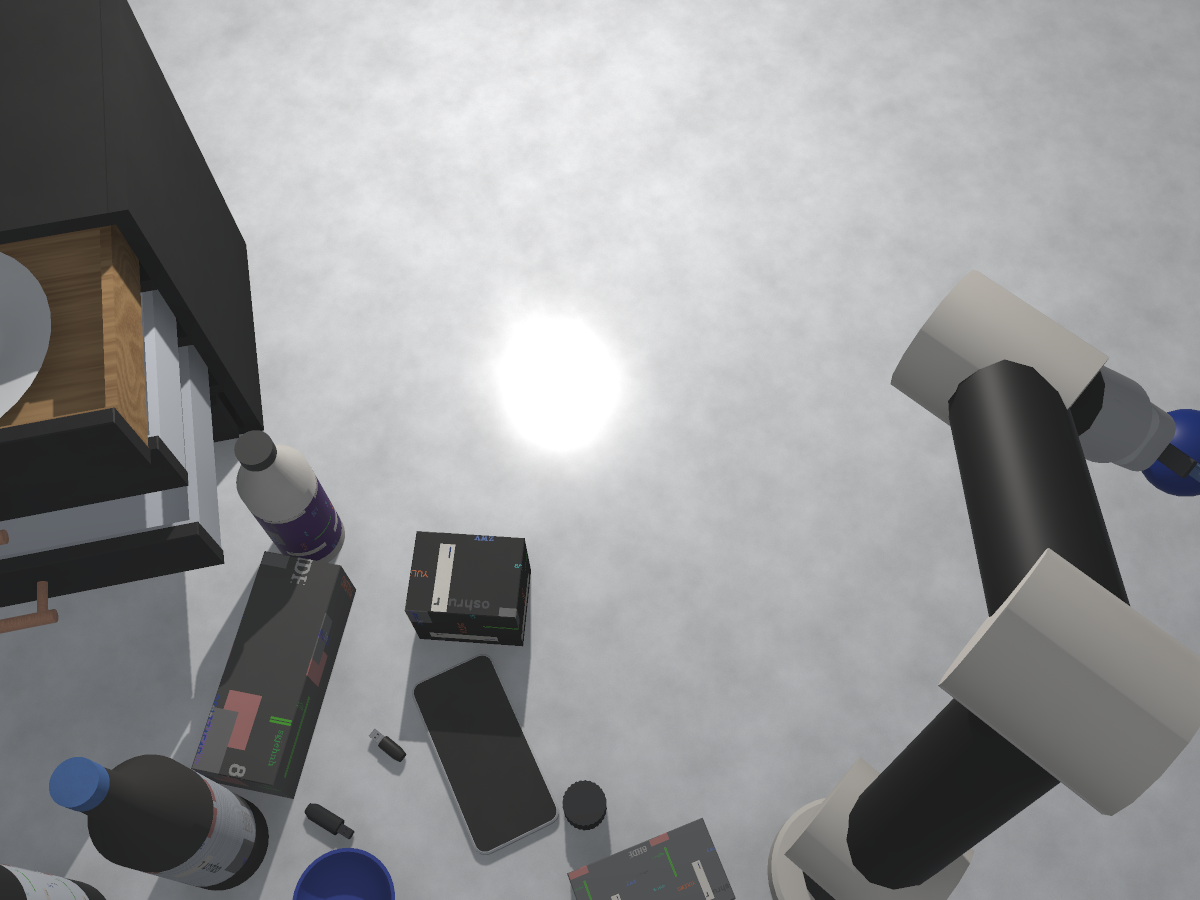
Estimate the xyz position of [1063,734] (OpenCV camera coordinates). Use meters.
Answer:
(0.214, 0.131, 0.544)

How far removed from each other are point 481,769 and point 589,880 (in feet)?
0.487

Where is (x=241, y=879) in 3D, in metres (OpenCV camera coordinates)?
(-0.293, 0.351, 0.964)

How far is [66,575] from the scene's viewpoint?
0.943 meters

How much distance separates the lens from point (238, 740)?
37.67 inches

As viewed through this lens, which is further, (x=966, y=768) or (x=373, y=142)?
(x=373, y=142)

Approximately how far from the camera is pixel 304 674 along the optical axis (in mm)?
979

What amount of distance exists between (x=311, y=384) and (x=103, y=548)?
305mm

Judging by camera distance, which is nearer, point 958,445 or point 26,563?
point 958,445

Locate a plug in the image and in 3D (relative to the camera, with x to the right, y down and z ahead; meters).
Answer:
[388, 746], at (-0.180, 0.253, 1.008)

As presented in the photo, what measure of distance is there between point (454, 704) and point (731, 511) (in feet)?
1.016

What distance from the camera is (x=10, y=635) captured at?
106.7cm

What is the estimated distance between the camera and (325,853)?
957 mm

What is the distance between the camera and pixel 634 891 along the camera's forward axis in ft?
2.951

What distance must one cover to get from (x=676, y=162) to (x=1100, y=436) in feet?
2.105

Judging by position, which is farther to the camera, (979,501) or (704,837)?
(704,837)

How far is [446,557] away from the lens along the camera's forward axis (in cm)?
100.2

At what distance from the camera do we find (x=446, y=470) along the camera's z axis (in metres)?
1.131
